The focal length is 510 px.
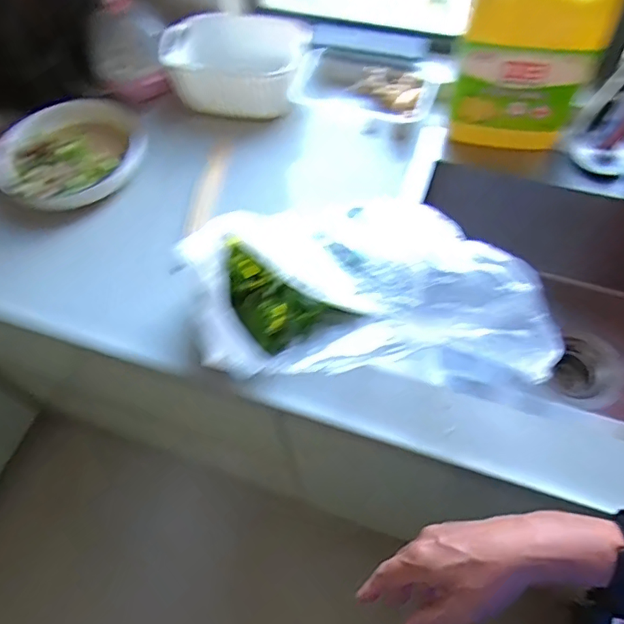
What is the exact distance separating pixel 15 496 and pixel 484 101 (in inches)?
61.60

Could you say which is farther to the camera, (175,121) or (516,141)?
(175,121)

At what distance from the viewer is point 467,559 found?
39.9 centimetres

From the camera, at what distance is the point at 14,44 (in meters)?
0.83

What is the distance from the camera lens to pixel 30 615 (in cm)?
140.0

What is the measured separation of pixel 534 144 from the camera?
77.5cm

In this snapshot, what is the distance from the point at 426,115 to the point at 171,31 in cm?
44.5

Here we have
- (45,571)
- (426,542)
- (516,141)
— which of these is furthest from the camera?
(45,571)

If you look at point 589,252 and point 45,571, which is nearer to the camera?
point 589,252

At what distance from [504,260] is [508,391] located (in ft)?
0.68

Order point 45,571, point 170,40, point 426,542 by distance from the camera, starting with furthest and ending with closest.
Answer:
point 45,571 > point 170,40 > point 426,542

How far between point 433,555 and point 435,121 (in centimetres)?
67.3

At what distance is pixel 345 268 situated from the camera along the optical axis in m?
0.55

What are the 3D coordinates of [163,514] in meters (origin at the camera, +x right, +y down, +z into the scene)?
(-0.440, 0.601, 1.522)

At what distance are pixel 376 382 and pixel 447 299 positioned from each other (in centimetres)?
20.1

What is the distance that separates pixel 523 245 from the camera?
0.91m

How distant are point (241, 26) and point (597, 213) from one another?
0.65 meters

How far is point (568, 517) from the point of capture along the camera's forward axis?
39.6 cm

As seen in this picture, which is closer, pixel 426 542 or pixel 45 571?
pixel 426 542

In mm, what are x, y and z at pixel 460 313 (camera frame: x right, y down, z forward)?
(131, 1, 453)

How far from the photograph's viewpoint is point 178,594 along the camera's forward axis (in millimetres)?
1485

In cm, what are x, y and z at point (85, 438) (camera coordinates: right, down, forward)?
(-67.0, 37.4, 152.1)

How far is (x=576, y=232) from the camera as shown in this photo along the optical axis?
84.2cm
